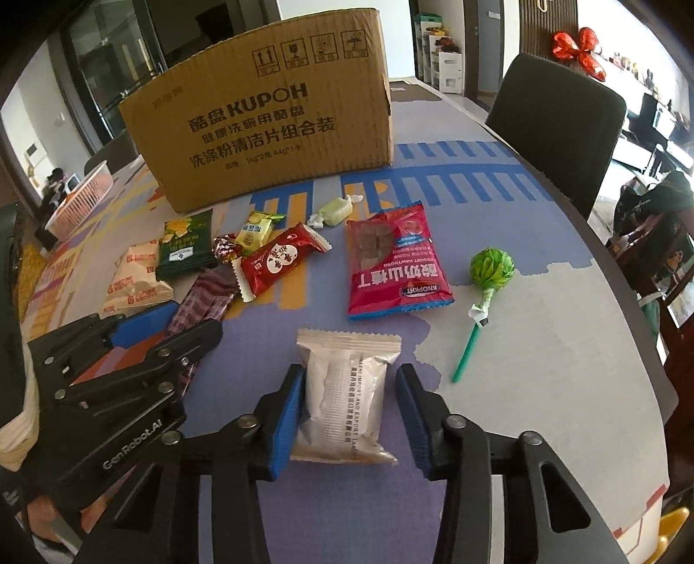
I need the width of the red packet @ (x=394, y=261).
50 millimetres
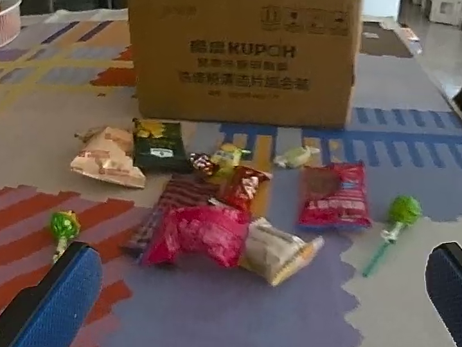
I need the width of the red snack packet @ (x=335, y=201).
53 millimetres
